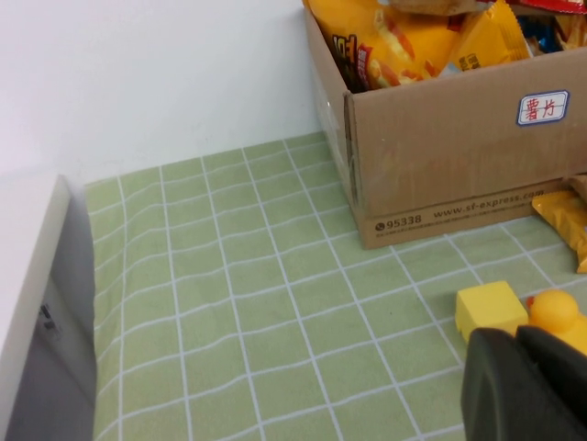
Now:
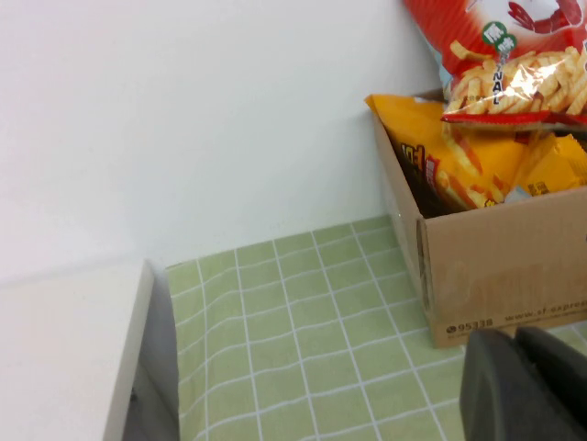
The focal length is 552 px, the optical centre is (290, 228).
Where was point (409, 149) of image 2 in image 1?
[341, 40]
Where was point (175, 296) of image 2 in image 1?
[93, 213]
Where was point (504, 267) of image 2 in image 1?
[434, 154]
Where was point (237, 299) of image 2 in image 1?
[160, 213]
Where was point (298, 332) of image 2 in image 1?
[224, 240]
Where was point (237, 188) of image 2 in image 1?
[159, 95]
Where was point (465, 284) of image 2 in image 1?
[394, 172]
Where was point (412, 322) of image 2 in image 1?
[342, 227]
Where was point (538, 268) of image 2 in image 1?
[468, 156]
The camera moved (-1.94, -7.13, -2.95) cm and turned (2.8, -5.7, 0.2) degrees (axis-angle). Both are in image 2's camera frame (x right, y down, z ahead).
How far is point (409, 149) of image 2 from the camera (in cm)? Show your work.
Match in image 1: (341, 40)
Lens distortion: small
Corrected for the turn = (341, 40) rotated by (-2.8, 5.7, -0.2) degrees = (395, 67)
Disparity in y = 67 - 149 = -82 px
Pixels from centre = 67 - 228 = -161 px
Depth = (focal length * move down - pixels from centre * move ahead) / disparity = (552 * (-7.13) - (-161) * (-2.95)) / (-82) = (-3935.76 - 474.95) / (-82) = -4410.71 / (-82) = 53.8 cm
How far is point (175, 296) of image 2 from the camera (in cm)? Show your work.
Match in image 1: (93, 213)
Lens distortion: small
Corrected for the turn = (93, 213) rotated by (-2.8, 5.7, -0.2) degrees = (153, 241)
Disparity in y = 241 - 296 = -55 px
Pixels from centre = 241 - 228 = 13 px
Depth = (focal length * move down - pixels from centre * move ahead) / disparity = (552 * (-7.13) - 13 * (-2.95)) / (-55) = (-3935.76 - (-38.35)) / (-55) = -3897.41 / (-55) = 70.9 cm
